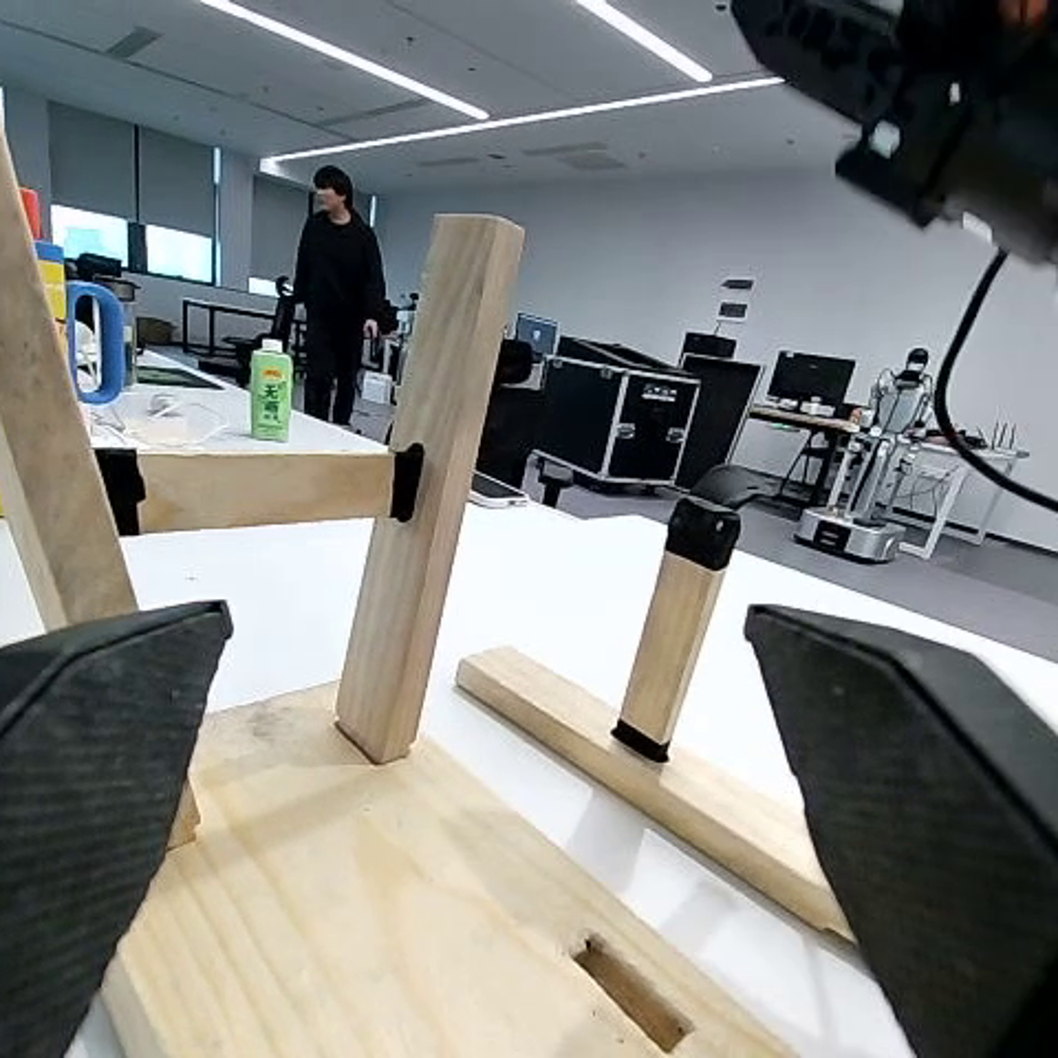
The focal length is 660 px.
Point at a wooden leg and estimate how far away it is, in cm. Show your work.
Location: (472, 265)
Edges: (370, 758), (482, 218)
Span in the image = √((482 - 370)² + (758 - 218)²) = 551 px
Real span ≈ 21.2 cm
Distance from the camera = focal length · real span / span in the image = 660 · 21.2 / 551 = 25.4 cm
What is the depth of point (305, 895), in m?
0.20
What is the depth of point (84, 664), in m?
0.06
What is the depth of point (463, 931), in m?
0.20
